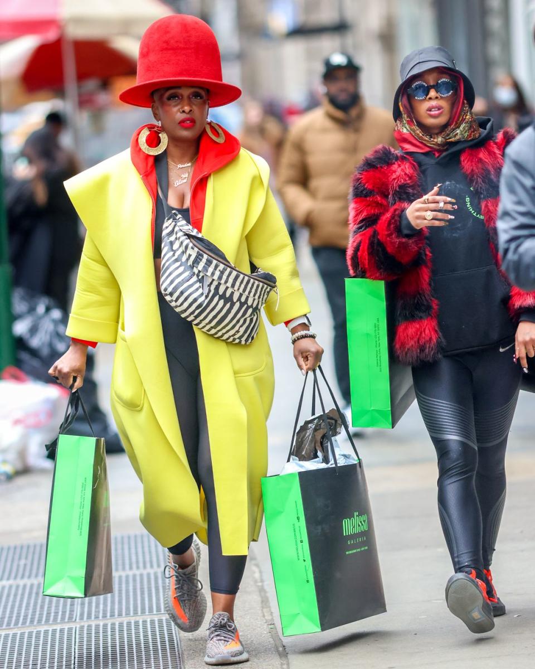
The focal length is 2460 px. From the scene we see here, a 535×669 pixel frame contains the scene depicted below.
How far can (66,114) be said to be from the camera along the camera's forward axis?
98.1 feet

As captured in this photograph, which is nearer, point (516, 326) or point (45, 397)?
point (516, 326)

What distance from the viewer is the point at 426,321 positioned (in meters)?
7.93

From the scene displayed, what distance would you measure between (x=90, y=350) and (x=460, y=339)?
7369 millimetres

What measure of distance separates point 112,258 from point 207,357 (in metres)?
0.45

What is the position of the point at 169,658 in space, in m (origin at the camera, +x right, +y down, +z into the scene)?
(-0.32, 1.05, 7.99)

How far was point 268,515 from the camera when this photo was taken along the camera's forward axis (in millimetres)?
7617

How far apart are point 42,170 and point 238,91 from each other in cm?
1068

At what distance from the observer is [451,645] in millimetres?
7738

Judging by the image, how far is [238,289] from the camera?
759 cm

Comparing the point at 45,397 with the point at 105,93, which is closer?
the point at 45,397

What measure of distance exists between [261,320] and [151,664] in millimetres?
1196

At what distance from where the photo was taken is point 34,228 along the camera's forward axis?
61.7 feet

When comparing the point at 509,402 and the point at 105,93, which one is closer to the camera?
the point at 509,402

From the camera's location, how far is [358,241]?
8086 mm

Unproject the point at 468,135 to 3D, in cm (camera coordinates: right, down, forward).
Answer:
(65, -64, 799)

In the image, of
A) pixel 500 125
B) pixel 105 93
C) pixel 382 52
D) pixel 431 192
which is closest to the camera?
pixel 431 192

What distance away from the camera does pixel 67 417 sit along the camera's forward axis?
8047 millimetres

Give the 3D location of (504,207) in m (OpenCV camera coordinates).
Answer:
(0.64, -0.34, 6.60)

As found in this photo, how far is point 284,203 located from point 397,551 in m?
5.69

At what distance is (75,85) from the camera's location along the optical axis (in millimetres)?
25484

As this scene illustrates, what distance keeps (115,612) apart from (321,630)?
182cm

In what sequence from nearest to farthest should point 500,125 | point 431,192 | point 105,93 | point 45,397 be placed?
point 431,192, point 45,397, point 500,125, point 105,93
